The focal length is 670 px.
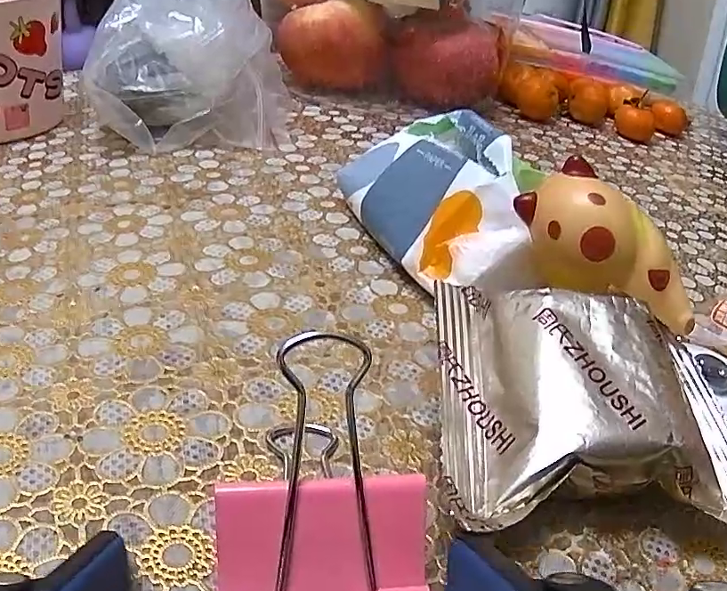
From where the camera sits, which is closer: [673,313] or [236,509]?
[236,509]

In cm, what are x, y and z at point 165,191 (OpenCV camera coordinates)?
(-10.1, -5.5, 33.3)

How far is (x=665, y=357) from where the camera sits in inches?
7.73

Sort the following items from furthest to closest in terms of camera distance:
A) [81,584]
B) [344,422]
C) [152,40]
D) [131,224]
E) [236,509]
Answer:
[152,40], [131,224], [344,422], [236,509], [81,584]

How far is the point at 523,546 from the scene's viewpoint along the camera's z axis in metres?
0.17

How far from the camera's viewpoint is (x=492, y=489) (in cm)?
16.5

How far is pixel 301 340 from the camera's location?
9.48 inches

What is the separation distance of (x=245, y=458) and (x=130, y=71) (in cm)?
26.0

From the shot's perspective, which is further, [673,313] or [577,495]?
[673,313]

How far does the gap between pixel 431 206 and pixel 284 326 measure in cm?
7.9

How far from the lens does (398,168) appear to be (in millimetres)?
298

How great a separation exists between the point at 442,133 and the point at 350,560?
0.20 metres

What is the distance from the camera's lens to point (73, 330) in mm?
231

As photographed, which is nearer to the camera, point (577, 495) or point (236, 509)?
point (236, 509)

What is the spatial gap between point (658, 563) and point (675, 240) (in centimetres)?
23.9

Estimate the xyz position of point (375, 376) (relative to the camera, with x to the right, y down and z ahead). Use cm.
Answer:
(0.4, 2.8, 22.8)

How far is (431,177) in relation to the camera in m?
0.28

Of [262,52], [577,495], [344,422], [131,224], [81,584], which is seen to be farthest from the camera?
[262,52]

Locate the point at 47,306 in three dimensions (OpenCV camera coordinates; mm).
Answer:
(-123, 2, 242)

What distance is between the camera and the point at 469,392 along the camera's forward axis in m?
0.19

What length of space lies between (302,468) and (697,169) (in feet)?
1.46

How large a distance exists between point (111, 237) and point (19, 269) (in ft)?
0.15

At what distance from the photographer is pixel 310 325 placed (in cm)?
24.9
